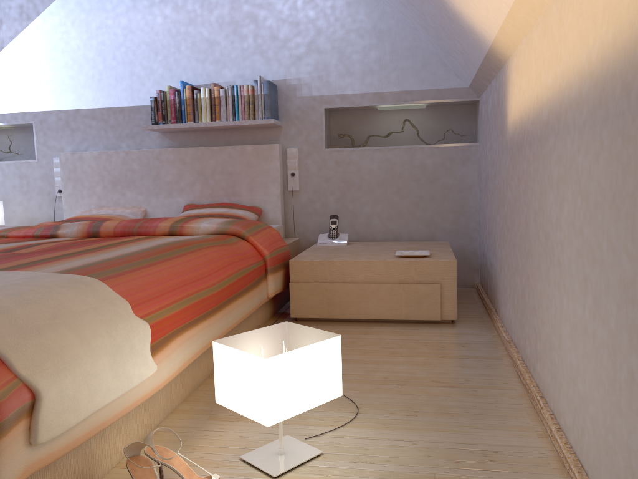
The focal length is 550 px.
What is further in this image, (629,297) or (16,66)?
(16,66)

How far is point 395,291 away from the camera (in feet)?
9.25

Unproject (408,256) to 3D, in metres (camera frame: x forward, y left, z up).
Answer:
(2.91, -0.47, -0.09)

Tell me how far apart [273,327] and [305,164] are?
7.60 feet

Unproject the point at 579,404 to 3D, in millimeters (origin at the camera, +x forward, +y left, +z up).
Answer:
(1341, -633, -400)

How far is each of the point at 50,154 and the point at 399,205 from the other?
2614 mm

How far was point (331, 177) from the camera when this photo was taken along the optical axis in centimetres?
377

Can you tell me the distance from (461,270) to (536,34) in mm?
2087

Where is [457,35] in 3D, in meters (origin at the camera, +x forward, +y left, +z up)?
(2.74, -0.69, 1.01)

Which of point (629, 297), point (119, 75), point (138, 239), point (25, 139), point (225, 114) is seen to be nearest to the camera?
point (629, 297)

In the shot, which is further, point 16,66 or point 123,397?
point 16,66

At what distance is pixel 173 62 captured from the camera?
388cm

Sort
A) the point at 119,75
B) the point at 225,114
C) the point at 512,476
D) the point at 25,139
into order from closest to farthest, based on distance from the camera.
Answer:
1. the point at 512,476
2. the point at 225,114
3. the point at 119,75
4. the point at 25,139

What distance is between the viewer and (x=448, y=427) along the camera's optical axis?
5.42ft

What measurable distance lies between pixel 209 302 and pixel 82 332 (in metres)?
0.70

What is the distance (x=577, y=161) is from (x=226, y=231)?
181 cm

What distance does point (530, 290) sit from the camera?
6.36 ft

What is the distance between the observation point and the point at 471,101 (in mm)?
3683

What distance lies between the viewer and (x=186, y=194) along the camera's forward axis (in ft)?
12.7

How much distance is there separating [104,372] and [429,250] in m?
2.18

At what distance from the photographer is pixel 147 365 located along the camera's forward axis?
1500 millimetres

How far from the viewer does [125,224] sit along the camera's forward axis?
2.87m

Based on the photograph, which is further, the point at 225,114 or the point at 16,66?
the point at 16,66
